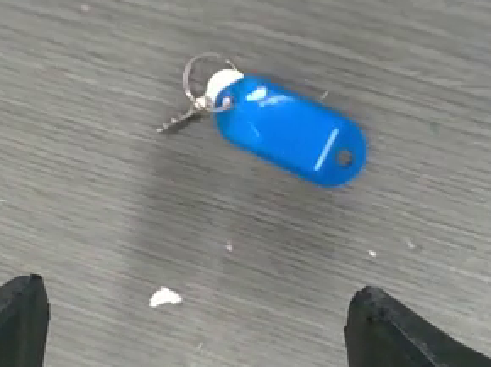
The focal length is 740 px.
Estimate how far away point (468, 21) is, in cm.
21.7
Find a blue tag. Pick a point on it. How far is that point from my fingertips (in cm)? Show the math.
Where the fingertips would meet: at (193, 302), depth ≈ 14.9 cm
Blue tag: at (273, 124), depth ≈ 22.5 cm
Ahead = object depth − fingertip depth = 22.5 − 14.9 = 7.6 cm
Right of the fingertips ≈ 2.3 cm
Down from the fingertips ≈ -4.5 cm
Straight-line distance = √(ahead² + right² + down²) = √(7.6² + 2.3² + (-4.5)²) = 9.1 cm
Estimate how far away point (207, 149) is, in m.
0.232
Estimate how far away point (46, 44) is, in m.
0.235
